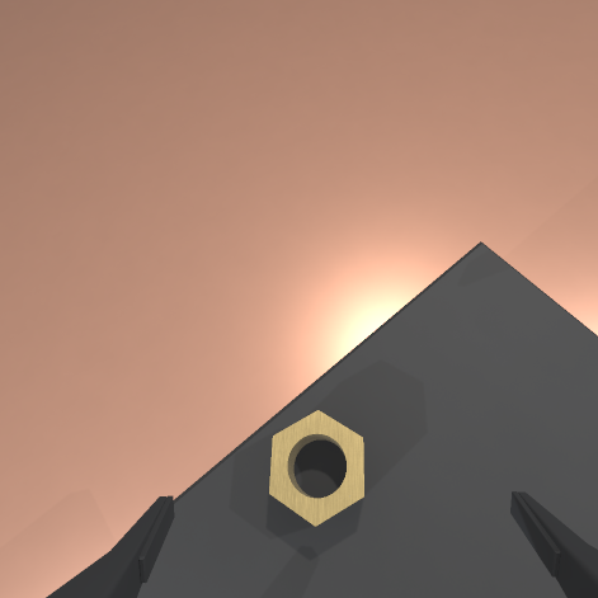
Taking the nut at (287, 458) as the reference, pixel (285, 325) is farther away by 28 inches.
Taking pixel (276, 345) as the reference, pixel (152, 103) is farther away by 13 inches.
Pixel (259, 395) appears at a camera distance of 33 inches.
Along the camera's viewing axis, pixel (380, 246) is 37 inches out.
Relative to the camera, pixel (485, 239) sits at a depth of 36 inches.
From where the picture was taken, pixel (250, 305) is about 36 inches away.
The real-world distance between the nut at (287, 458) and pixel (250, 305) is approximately 29 inches.
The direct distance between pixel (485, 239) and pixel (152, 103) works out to 37 inches.
